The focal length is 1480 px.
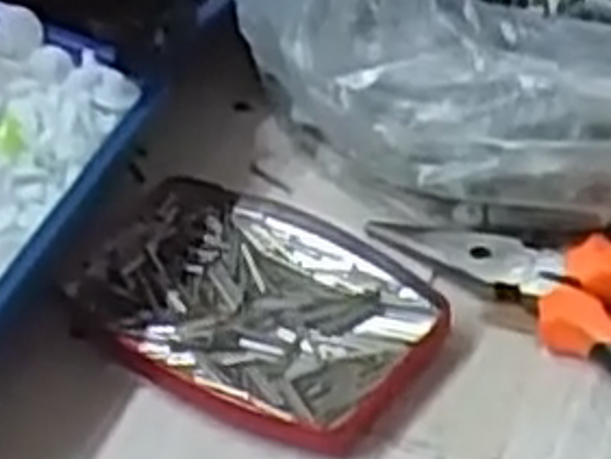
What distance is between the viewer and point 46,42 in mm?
513

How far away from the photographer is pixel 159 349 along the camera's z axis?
0.48 m

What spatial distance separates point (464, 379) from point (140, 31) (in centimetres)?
16.3

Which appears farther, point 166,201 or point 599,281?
point 166,201

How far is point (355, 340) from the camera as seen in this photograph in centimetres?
48.4

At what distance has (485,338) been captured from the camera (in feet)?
1.59

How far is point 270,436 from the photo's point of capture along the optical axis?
1.482ft

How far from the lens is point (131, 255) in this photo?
1.678 ft

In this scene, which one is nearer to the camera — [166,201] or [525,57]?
[525,57]

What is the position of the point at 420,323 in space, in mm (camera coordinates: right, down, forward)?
(38, 31, 483)

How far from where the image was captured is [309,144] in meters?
0.55

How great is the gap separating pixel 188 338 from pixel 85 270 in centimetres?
4.9

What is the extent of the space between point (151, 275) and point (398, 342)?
0.09 metres

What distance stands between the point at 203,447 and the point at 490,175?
12.8 centimetres

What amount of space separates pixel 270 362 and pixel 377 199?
81 millimetres

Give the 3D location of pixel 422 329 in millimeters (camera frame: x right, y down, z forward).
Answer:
(38, 33, 482)

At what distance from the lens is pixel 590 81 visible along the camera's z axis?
0.47m

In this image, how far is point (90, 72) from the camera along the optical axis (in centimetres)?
50.7

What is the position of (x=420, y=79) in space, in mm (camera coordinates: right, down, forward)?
(39, -51, 504)

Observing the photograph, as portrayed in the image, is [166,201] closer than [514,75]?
No

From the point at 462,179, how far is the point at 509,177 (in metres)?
0.01
